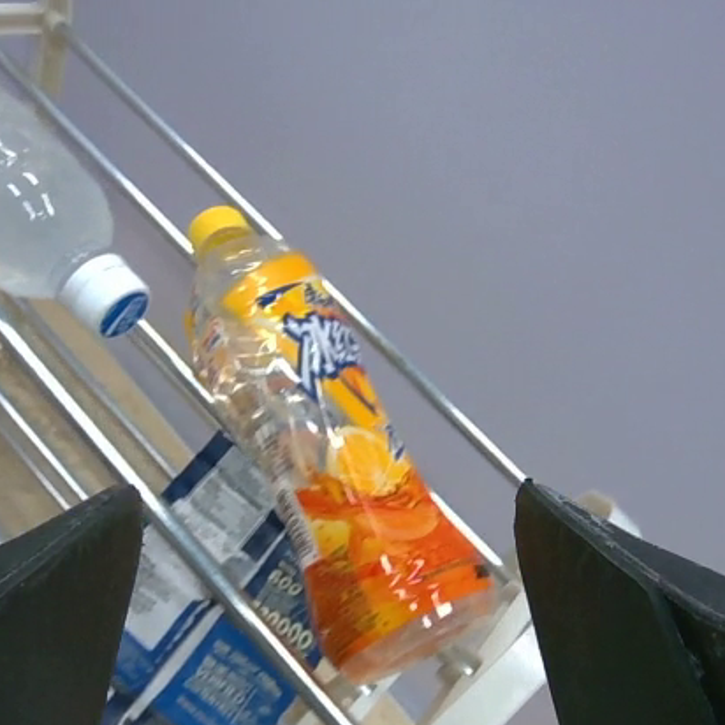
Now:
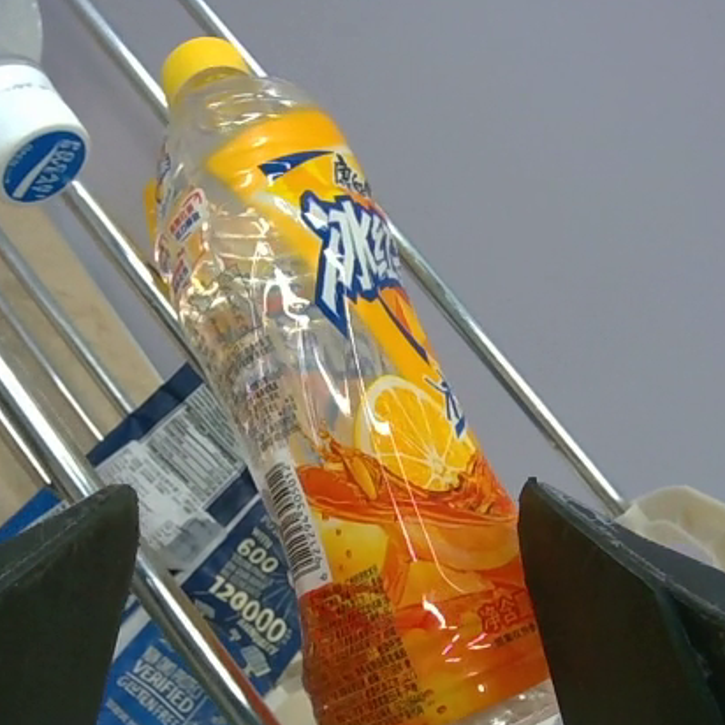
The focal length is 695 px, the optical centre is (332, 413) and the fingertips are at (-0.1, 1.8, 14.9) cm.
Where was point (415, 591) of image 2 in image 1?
[367, 555]
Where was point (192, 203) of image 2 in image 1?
[215, 328]
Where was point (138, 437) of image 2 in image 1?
[182, 496]
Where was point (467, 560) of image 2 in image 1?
[398, 534]
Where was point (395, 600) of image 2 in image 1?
[356, 563]
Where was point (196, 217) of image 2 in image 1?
[218, 337]
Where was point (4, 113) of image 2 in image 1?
[100, 287]
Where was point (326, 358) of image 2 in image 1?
[310, 417]
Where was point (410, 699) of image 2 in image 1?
[367, 619]
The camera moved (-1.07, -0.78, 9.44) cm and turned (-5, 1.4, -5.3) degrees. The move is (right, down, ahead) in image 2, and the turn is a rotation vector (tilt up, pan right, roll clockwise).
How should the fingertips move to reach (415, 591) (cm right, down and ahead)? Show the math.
Same point in image 1: (367, 555)
Lens distortion: small
Without the rotation = (367, 555) rotated by (5, -1.4, 5.3) degrees = (339, 495)
Shift in y = 495 - 591 = -96 px
Pixels from centre = 495 - 413 = 82 px
Depth = (focal length * move down - pixels from centre * move ahead) / shift = (695 * (-0.78) - 82 * 9.44) / (-96) = (-542.1 - 774.08) / (-96) = -1316.18 / (-96) = 13.7 cm
Right of the camera = (x - centre x) * depth / focal length = (415 - 332) * 13.7 / 695 = 1.6 cm
Down from the camera = (y - centre y) * depth / focal length = (591 - 413) * 13.7 / 695 = 3.5 cm
From the fingertips = (right, down, depth) - fingertips = (1.6, 3.5, 13.7) - (-0.1, 1.8, 14.9) = (1.7, 1.7, -1.2) cm
Between the fingers? yes
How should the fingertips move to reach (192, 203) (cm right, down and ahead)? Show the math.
Same point in image 1: (215, 328)
Lens distortion: small
Without the rotation = (215, 328) rotated by (5, -1.4, 5.3) degrees = (207, 254)
Shift in y = 254 - 203 = 51 px
Pixels from centre = 254 - 413 = -159 px
Depth = (focal length * move down - pixels from centre * move ahead) / shift = (695 * (-0.78) - (-159) * 9.44) / 51 = (-542.1 - (-1500.96)) / 51 = 958.86 / 51 = 18.8 cm
Right of the camera = (x - centre x) * depth / focal length = (192 - 332) * 18.8 / 695 = -3.8 cm
Down from the camera = (y - centre y) * depth / focal length = (203 - 413) * 18.8 / 695 = -5.7 cm
From the fingertips = (right, down, depth) - fingertips = (-3.8, -5.7, 18.8) - (-0.1, 1.8, 14.9) = (-3.7, -7.5, 3.9) cm
Between the fingers? no
